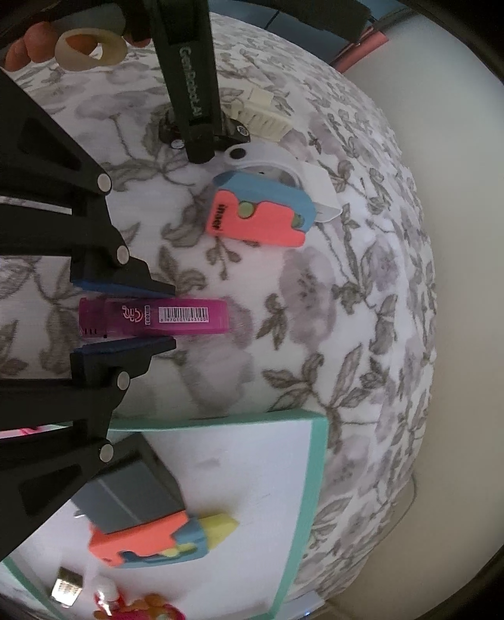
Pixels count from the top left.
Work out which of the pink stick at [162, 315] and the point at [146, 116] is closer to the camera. Looks like the pink stick at [162, 315].
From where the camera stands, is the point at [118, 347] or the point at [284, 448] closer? The closer one is the point at [118, 347].
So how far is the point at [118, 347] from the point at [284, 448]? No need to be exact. Somewhere around 13 centimetres.
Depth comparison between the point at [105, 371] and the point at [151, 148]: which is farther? The point at [151, 148] is more distant.
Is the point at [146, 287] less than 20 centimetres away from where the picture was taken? Yep
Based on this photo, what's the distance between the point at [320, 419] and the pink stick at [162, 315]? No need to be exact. Roughly 10 centimetres in a straight line.
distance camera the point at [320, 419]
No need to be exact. About 12 centimetres from the camera.
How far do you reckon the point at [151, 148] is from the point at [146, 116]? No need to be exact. Just about 4 centimetres.
